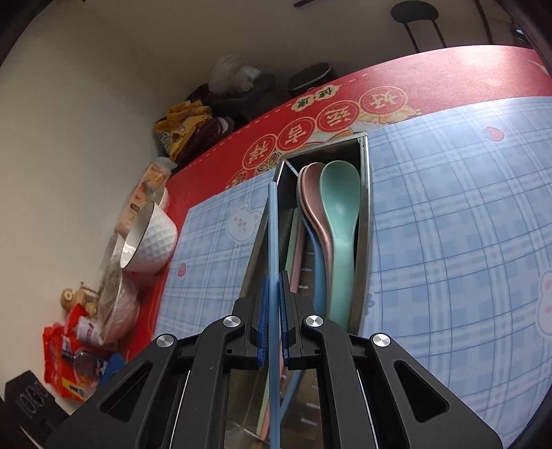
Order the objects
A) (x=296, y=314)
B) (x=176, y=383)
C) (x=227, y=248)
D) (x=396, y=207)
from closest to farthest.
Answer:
(x=176, y=383), (x=296, y=314), (x=396, y=207), (x=227, y=248)

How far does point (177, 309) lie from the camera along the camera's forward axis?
0.277 m

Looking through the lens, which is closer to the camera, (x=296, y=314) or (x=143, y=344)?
(x=296, y=314)

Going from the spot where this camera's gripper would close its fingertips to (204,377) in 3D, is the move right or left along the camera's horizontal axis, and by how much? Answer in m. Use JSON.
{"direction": "left", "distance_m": 0.021}

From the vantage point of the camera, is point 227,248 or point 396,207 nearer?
point 396,207

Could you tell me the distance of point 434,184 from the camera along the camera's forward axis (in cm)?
13.9

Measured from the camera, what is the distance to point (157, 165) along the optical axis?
2.073ft

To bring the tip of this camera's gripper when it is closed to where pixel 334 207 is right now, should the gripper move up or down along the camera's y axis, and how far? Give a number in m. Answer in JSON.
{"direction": "up", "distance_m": 0.055}

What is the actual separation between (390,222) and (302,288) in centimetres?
9.3

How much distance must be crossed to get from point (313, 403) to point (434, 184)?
200mm

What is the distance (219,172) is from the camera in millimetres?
401

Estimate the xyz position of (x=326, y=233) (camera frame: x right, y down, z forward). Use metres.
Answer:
(0.040, 0.003, 0.154)

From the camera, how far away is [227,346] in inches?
2.72

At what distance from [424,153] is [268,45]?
1.012 m

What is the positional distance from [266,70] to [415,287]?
1131mm

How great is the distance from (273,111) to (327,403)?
46.8cm

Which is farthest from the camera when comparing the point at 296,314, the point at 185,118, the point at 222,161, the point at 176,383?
the point at 185,118

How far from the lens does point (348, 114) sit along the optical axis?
250 millimetres

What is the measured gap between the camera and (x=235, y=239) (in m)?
0.266

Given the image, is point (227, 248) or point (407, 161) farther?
point (227, 248)

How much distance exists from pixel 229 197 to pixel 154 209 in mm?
143

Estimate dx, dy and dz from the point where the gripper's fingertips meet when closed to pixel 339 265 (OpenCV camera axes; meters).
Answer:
(0.041, -0.014, 0.000)

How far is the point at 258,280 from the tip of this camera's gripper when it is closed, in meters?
0.041

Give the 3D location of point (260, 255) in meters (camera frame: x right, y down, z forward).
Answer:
(-0.009, 0.021, 0.174)

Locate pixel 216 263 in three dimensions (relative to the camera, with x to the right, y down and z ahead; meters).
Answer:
(-0.072, 0.043, 0.269)

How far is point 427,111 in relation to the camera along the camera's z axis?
6.67 inches

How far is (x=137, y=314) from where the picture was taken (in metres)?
0.355
